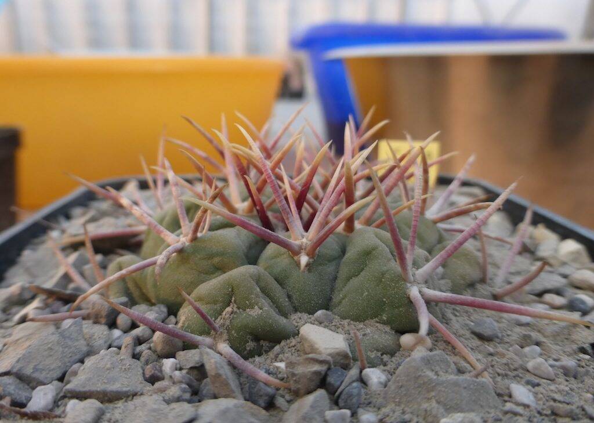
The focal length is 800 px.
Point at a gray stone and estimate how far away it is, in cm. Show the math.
Location: (107, 378)
Opposite edges: (64, 388), (142, 373)
Apparent span = sqrt((142 - 64)^2 + (388 - 373)^2) = 79 px
Physical span ≈ 1.3 cm
Depth = focal length * physical span / apparent span = 800 * 1.3 / 79 = 13.2 cm
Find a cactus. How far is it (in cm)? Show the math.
Location: (300, 243)
Opposite edges: (89, 243), (517, 247)
Apparent span = sqrt((517 - 89)^2 + (247 - 243)^2) = 428 px
Physical span ≈ 8.0 cm
Depth = focal length * physical span / apparent span = 800 * 8.0 / 428 = 15.0 cm
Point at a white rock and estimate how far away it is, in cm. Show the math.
Location: (325, 344)
Opposite edges: (299, 329), (351, 359)
Apparent span = sqrt((351 - 299)^2 + (359 - 329)^2) = 60 px
Physical span ≈ 1.0 cm
Depth = focal length * physical span / apparent span = 800 * 1.0 / 60 = 13.3 cm
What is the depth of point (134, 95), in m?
0.34
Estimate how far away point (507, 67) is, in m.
0.30
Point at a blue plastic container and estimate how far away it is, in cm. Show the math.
Location: (381, 35)
Opposite edges: (315, 73), (562, 32)
Apparent span = sqrt((562 - 315)^2 + (73 - 32)^2) = 250 px
Physical span ≈ 13.3 cm
Depth = focal length * physical span / apparent span = 800 * 13.3 / 250 = 42.6 cm
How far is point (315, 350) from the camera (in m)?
0.14
